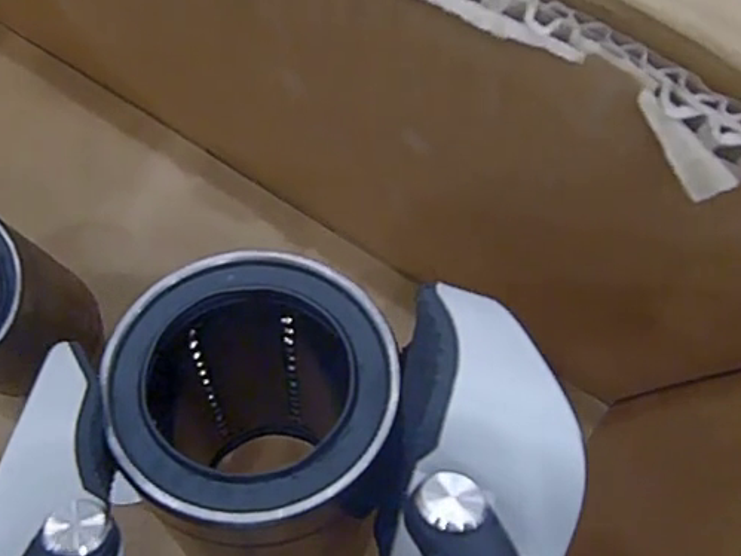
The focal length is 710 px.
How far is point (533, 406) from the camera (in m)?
0.09
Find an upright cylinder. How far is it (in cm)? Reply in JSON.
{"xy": [256, 515], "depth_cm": 10.2}
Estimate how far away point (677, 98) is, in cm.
10.4
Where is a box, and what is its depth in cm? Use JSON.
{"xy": [395, 42], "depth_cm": 13.0}
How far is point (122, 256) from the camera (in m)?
0.26
